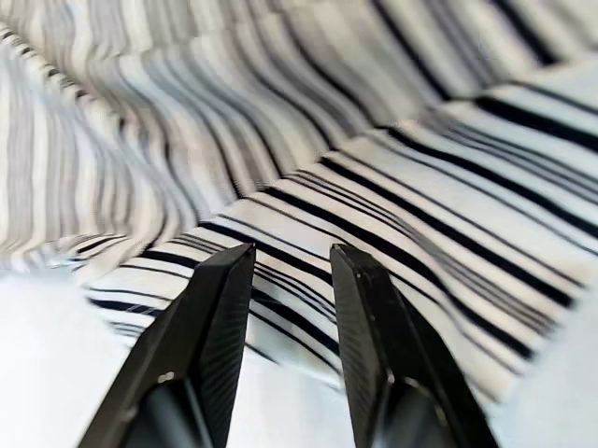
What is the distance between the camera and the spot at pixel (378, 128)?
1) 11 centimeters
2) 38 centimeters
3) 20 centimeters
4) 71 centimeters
1)
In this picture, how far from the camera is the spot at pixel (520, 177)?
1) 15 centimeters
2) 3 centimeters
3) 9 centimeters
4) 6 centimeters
3)
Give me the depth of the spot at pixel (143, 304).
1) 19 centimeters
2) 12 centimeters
2)
